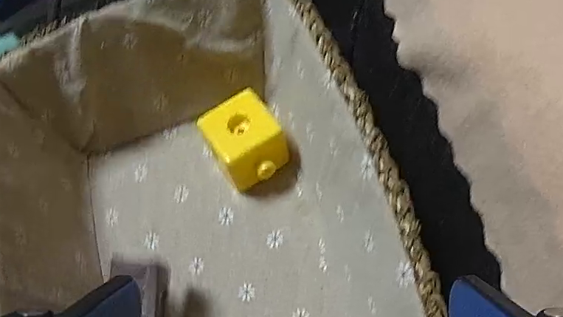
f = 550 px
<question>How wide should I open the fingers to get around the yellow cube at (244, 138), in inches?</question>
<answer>1.5 in.</answer>
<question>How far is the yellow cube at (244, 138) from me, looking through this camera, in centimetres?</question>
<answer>28.8 cm.</answer>
